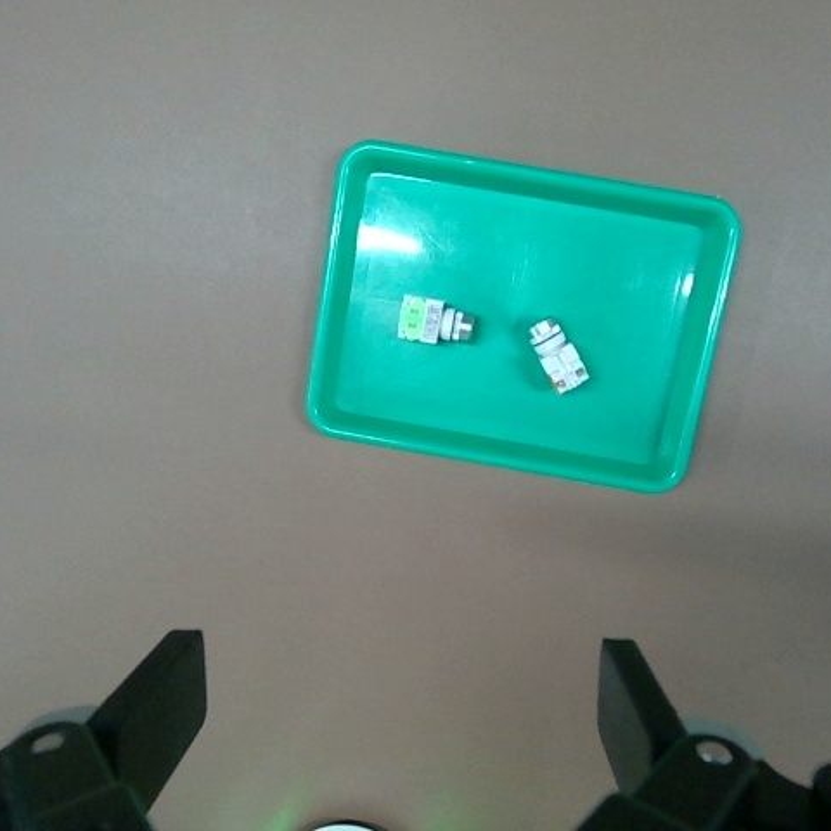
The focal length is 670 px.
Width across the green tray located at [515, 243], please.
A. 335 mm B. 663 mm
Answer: A
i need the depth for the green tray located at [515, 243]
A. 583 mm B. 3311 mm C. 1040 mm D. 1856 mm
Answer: A
